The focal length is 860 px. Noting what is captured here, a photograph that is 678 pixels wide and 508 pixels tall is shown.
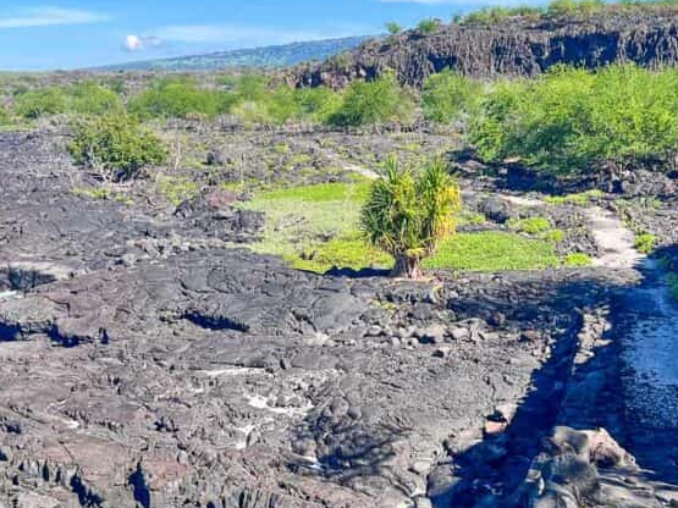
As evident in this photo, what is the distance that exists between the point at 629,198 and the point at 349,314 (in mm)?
23079

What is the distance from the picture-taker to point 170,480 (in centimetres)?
1485

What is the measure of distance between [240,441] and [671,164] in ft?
122

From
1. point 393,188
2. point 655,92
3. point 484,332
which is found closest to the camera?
point 484,332

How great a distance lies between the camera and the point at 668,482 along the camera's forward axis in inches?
405

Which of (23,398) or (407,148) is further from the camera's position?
(407,148)

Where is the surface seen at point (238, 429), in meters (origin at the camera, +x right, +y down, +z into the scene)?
(-2.04, 3.59, 17.44)

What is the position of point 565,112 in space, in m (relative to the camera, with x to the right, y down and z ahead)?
(12.55, -7.77, 48.01)

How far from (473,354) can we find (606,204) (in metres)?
22.8

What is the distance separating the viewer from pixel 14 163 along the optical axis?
198ft

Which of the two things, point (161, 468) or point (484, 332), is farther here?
point (484, 332)

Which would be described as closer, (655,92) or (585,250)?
(585,250)

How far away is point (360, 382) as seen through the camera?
19737 mm

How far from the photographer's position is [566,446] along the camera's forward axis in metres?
11.4

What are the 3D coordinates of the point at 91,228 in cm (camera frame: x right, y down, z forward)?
(-1067, -103, 3771)

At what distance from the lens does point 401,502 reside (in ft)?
48.7

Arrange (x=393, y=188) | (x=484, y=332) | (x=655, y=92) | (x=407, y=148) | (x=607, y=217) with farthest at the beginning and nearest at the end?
(x=407, y=148), (x=655, y=92), (x=607, y=217), (x=393, y=188), (x=484, y=332)

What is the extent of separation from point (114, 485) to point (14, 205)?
30.7 m

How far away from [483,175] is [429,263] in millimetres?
22904

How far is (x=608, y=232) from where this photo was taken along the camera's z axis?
3572cm

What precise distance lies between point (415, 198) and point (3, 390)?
1451 cm

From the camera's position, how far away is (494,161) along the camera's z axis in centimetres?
5626

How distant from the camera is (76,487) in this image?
49.0 feet
